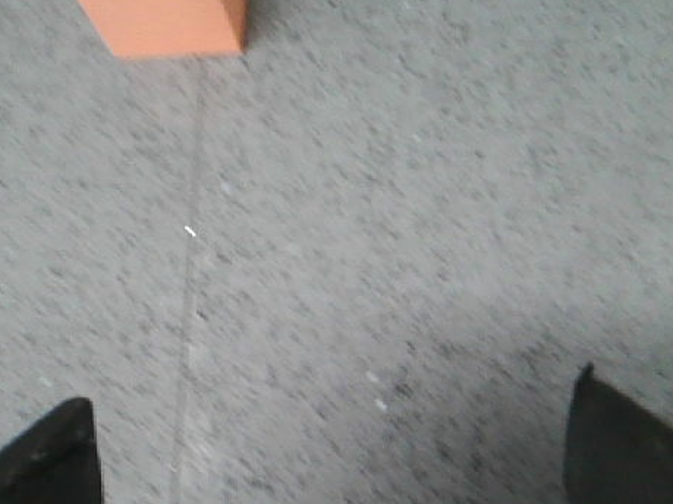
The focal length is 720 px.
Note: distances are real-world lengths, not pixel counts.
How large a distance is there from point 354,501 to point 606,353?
0.106 m

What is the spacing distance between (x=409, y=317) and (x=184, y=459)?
0.326 feet

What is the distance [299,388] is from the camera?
0.272 meters

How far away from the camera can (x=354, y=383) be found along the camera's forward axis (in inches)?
10.68

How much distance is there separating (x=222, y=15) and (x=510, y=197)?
0.143 metres

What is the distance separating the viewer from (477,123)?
307 millimetres

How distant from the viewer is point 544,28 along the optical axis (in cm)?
32.1

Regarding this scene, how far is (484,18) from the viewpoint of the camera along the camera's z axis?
0.326 metres

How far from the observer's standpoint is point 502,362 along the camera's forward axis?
0.885 ft

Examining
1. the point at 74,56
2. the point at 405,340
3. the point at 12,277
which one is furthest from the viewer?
the point at 74,56

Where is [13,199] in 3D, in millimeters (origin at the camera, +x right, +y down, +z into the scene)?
(-140, -23, 313)

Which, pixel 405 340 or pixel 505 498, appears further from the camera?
pixel 405 340

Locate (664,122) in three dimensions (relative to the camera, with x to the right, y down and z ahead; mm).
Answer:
(134, -53, 300)

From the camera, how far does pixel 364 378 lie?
0.272 meters

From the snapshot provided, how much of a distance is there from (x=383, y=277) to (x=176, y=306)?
0.083 m

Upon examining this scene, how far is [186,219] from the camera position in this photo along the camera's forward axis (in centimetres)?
30.2

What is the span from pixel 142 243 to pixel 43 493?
215 mm

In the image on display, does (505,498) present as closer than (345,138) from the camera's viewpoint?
Yes

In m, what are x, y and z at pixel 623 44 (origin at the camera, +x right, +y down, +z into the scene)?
(0.123, -0.089, 0.315)

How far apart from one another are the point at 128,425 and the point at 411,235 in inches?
5.19

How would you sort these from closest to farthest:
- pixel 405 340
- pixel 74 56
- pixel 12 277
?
pixel 405 340, pixel 12 277, pixel 74 56

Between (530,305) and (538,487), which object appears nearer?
(538,487)

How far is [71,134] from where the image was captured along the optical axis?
323 mm
